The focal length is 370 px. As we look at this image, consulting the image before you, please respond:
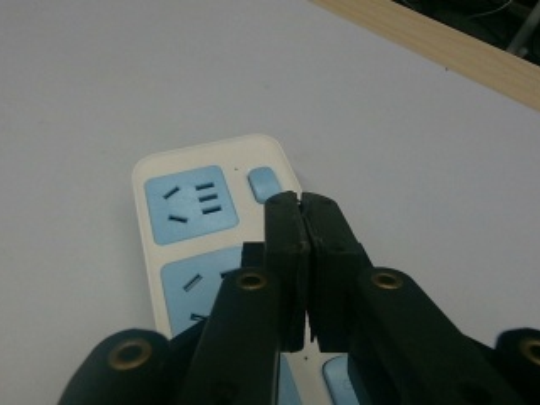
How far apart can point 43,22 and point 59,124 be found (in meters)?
0.116

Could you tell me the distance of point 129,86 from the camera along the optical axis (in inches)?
9.30

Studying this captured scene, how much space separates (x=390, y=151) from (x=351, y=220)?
5.8cm

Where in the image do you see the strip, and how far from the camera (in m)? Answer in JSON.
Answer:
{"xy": [188, 169], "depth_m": 0.163}

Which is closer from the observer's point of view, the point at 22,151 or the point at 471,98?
the point at 22,151

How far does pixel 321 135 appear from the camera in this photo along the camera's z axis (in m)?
0.222

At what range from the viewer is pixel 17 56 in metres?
0.248

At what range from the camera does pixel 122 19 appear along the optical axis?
28.1cm

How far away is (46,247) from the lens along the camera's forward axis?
0.555ft

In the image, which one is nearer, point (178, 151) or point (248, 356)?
point (248, 356)

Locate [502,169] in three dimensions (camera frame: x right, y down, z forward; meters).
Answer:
(0.136, -0.019, 0.215)

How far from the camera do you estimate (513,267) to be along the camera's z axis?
17.9cm

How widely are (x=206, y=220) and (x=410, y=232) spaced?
0.105 m

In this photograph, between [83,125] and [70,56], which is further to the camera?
[70,56]

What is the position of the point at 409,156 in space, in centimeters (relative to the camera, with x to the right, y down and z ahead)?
(8.2, -2.7, 21.7)

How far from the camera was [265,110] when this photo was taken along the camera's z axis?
0.760ft

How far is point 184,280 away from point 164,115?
0.126 meters

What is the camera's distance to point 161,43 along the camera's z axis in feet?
0.873
